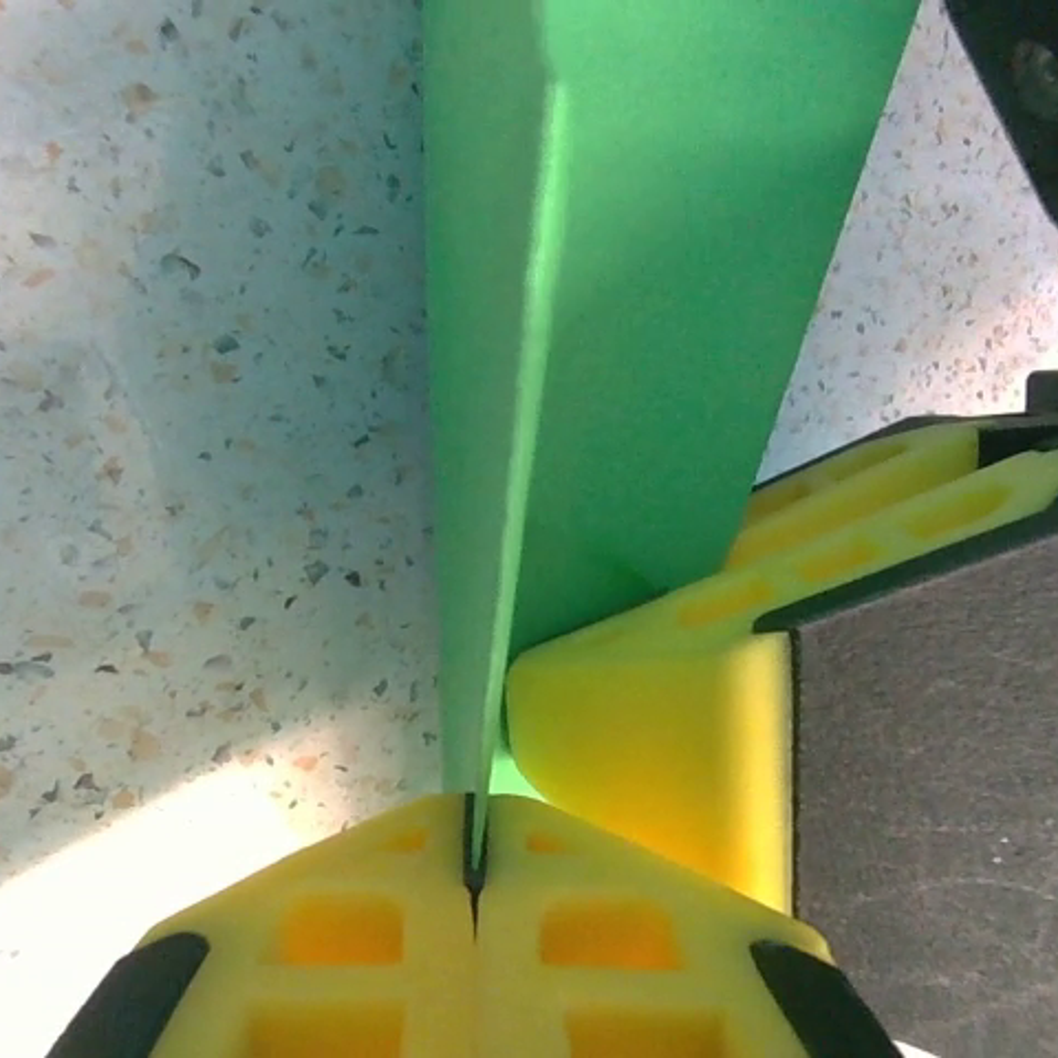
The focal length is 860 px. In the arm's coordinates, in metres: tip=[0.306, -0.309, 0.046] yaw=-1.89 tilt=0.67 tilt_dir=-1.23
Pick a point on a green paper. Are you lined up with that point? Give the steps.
Green paper: at (644, 166)
Going straight down, the gripper lands at: (351, 752)
Offset right in the image ≈ 0.024 m
Offset up in the image ≈ 0.076 m
Image right, in the arm's axes = (cos(yaw), sin(yaw)) = (cos(-1.89), sin(-1.89)) = (-0.314, -0.949)
Image up, in the arm's axes = (-sin(yaw), cos(yaw)) = (0.949, -0.314)
Move = offset right * image right + offset up * image up = 0.024 * (-0.314, -0.949) + 0.076 * (0.949, -0.314) = (0.065, -0.047) m
Goal = tip + move = (0.306, -0.309) + (0.065, -0.047) = (0.371, -0.356) m
Length of the move = sqrt(0.065^2 + (-0.047)^2) = 0.080 m
Lined up (within 0.02 m)? 0.080 >= 0.02, so no
